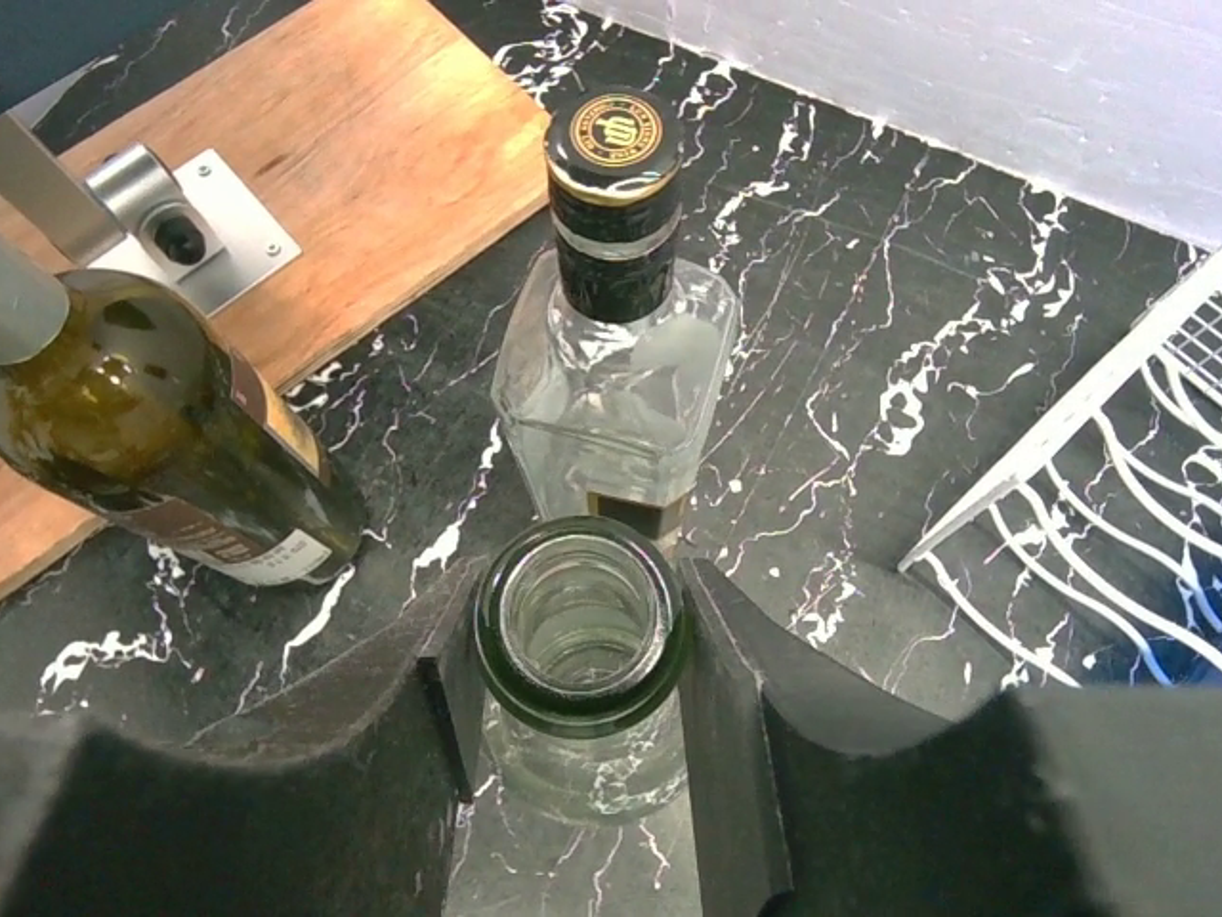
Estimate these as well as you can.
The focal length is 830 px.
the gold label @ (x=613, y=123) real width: 1.8 cm
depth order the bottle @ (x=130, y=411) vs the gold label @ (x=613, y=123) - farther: The bottle
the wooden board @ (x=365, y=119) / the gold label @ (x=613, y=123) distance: 39.4 cm
